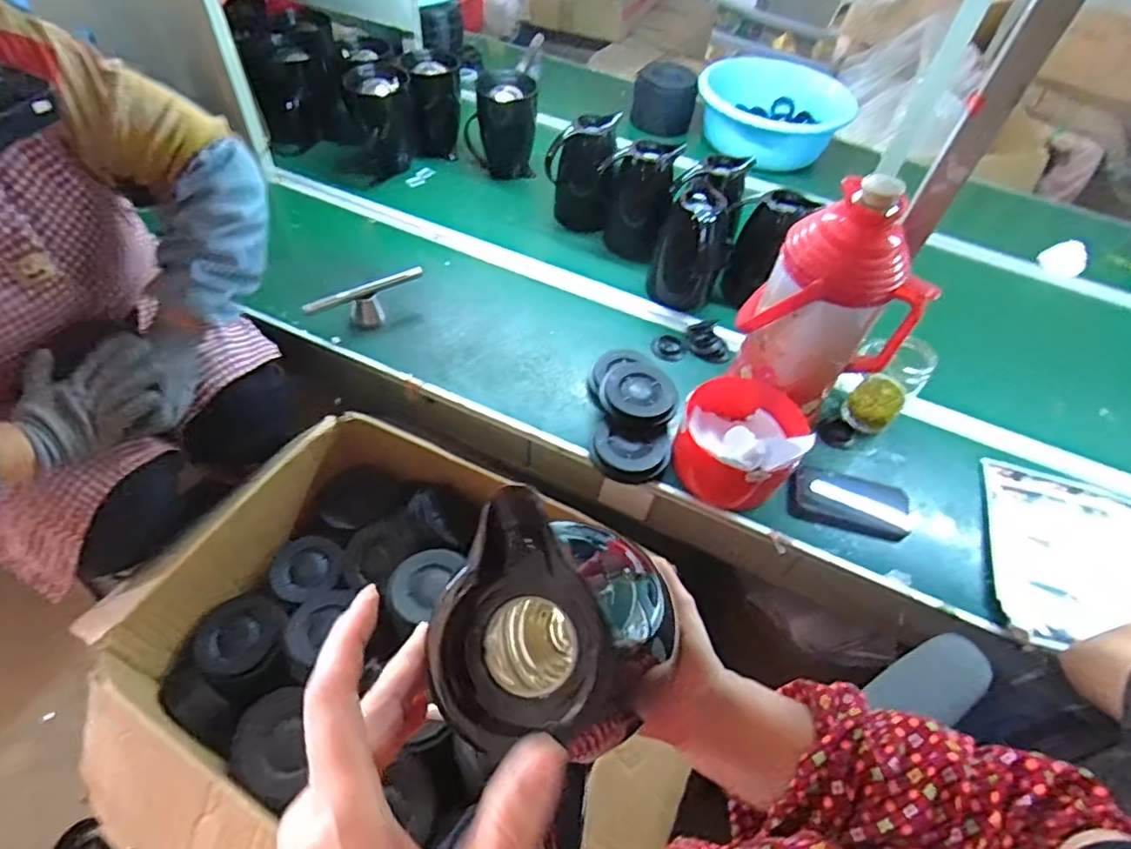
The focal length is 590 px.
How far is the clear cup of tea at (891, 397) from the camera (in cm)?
95.1
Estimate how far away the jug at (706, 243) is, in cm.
111.3
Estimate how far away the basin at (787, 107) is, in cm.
153.7
